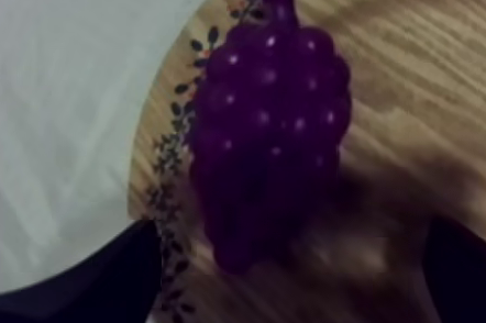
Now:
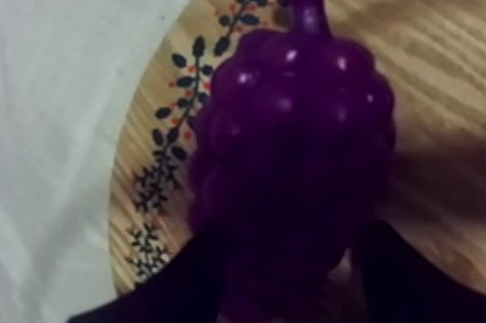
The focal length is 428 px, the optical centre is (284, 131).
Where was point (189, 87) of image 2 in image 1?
[203, 67]
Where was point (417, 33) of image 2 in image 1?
[391, 25]
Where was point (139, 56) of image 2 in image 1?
[162, 44]
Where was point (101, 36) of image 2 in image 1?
[128, 27]
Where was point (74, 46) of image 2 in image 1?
[103, 35]
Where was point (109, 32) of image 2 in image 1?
[135, 23]
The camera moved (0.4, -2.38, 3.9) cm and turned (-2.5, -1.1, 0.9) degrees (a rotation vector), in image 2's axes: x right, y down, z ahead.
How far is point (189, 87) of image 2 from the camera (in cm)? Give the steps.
In image 1: (203, 67)
Lens distortion: small
Corrected for the turn = (203, 67) rotated by (2.5, 1.1, -0.9) degrees = (210, 49)
Disparity in y = 49 - 87 = -38 px
Pixels from centre = 49 - 131 = -82 px
Depth = (focal length * move down - pixels from centre * move ahead) / disparity = (428 * (-2.38) - (-82) * 3.9) / (-38) = (-1018.64 - (-319.8)) / (-38) = -698.84 / (-38) = 18.4 cm
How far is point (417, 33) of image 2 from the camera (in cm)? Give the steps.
In image 1: (391, 25)
Lens distortion: too large to triangulate
Depth ~ 16.3 cm
